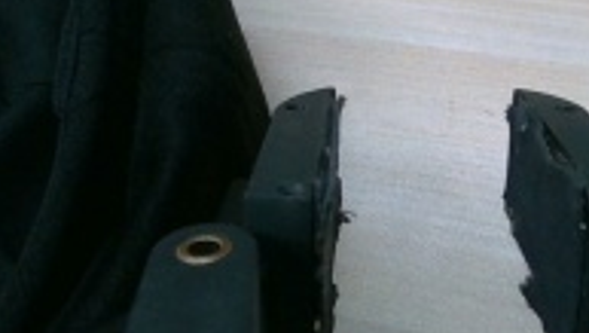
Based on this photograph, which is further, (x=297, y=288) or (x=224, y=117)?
(x=224, y=117)

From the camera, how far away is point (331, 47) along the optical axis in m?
0.19

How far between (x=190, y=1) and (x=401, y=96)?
6.5 cm

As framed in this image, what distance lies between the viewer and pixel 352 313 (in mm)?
150

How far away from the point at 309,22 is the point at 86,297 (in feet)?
0.38

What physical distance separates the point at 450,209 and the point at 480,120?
0.03 m

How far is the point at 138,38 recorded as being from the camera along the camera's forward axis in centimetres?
12.9

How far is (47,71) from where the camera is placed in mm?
142

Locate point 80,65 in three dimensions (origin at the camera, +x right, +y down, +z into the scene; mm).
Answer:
(-37, -18, 121)

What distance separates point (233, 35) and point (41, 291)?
0.06m

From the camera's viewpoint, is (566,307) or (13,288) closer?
(566,307)

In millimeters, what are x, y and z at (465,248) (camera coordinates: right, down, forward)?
(39, 18, 149)

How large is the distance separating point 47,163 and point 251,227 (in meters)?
0.07

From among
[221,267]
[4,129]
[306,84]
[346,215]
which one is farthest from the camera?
[306,84]

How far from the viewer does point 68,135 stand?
4.61 inches

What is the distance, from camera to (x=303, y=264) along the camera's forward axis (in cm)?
7.6

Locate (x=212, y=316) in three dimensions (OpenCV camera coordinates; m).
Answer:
(-0.007, 0.013, 0.063)

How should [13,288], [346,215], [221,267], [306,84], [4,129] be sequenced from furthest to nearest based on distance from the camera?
[306,84] > [346,215] > [4,129] > [13,288] > [221,267]

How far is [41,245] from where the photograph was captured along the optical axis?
0.12 m

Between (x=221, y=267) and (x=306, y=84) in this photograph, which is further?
(x=306, y=84)

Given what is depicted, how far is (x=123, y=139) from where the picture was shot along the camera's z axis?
123mm

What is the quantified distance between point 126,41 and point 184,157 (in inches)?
0.98

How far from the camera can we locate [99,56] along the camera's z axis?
121 millimetres
